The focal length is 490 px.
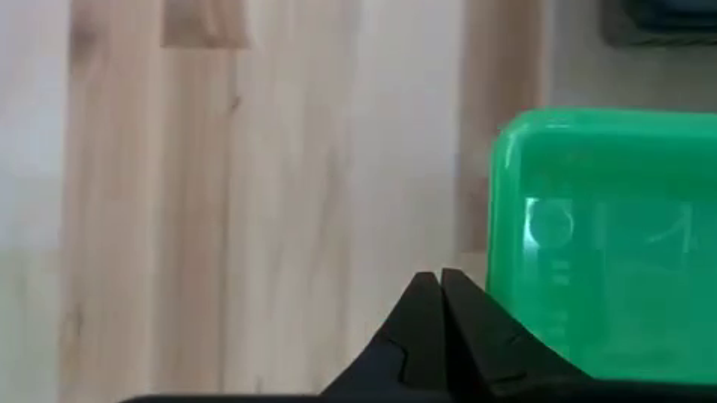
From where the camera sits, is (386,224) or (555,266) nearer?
(555,266)

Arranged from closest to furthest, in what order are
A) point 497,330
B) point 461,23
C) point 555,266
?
point 497,330
point 555,266
point 461,23

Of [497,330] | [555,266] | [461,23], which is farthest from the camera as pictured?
[461,23]

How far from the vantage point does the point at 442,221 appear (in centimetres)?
20.4

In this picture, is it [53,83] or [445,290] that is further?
[53,83]

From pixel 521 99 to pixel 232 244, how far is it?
0.450 ft

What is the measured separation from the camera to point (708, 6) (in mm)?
97

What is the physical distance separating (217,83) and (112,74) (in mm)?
49

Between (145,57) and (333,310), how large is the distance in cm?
13.8

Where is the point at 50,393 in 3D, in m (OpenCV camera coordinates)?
(-0.139, 0.087, 0.224)

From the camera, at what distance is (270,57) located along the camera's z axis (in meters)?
0.213

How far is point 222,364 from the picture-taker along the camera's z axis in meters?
0.215

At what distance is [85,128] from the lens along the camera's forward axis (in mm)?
223

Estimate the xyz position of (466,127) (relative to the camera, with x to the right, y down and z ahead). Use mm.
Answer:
(45, -31, 203)

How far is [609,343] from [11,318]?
252 mm

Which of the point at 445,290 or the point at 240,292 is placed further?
the point at 240,292

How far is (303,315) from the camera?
8.30 inches

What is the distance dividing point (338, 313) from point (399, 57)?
112 mm

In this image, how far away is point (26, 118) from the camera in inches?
8.91

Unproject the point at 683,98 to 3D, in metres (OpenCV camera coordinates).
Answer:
(0.133, -0.042, 0.193)

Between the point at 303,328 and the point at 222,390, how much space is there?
46 millimetres

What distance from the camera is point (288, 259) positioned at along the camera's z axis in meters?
0.212

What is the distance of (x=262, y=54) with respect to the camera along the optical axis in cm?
21.4
